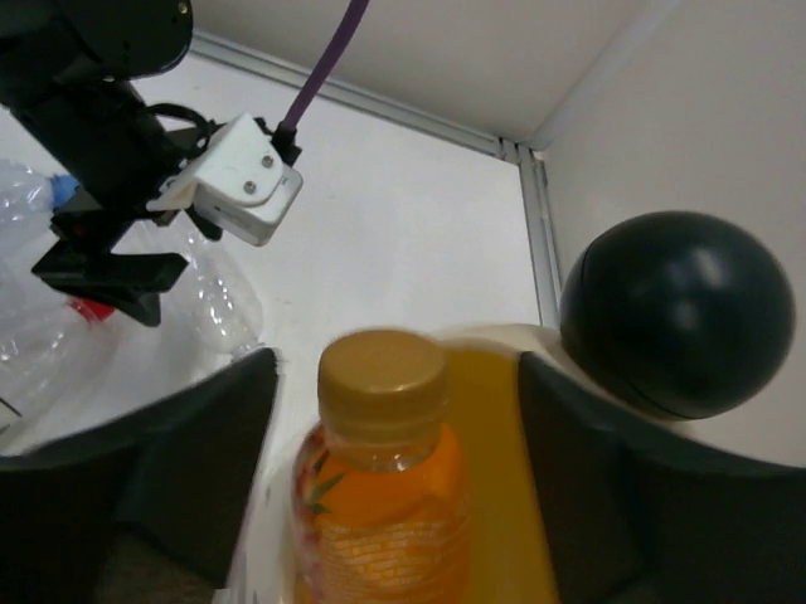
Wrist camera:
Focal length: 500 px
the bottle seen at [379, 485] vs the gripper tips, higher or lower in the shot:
lower
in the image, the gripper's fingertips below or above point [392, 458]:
above
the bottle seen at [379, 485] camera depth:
0.15 meters
